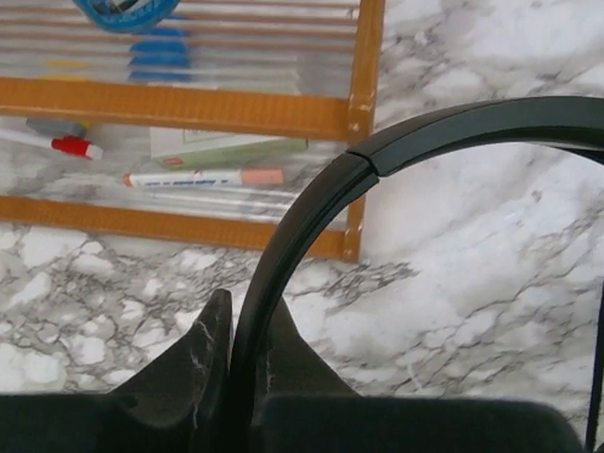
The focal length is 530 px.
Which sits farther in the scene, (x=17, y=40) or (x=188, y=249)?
(x=17, y=40)

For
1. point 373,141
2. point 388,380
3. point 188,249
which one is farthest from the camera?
point 188,249

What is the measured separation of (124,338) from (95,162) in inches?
5.76

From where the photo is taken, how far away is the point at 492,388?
371 millimetres

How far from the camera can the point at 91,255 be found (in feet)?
1.370

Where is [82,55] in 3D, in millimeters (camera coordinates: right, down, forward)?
(-176, -137, 412)

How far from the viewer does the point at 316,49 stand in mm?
421

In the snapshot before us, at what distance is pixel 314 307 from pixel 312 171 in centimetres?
10.4

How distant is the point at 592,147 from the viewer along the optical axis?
10.5 centimetres

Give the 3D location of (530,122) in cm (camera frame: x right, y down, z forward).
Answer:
(4.1, -1.9, 9.7)

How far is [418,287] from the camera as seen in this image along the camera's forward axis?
38.8 centimetres

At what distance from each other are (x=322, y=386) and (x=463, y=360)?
1.066 feet

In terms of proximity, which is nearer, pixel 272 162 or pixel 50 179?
pixel 272 162

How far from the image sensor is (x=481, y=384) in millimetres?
372

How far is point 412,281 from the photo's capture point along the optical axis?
1.277ft

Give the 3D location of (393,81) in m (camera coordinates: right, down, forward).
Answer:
(0.071, -0.113, 0.419)

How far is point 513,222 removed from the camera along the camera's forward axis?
39.0cm

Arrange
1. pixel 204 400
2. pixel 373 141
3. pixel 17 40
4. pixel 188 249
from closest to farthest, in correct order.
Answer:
1. pixel 204 400
2. pixel 373 141
3. pixel 188 249
4. pixel 17 40

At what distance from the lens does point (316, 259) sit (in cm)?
39.9

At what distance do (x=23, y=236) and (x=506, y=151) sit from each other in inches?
15.38

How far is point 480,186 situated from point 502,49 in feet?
0.364

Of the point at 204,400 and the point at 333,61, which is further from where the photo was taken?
the point at 333,61

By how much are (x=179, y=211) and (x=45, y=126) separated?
0.406 feet
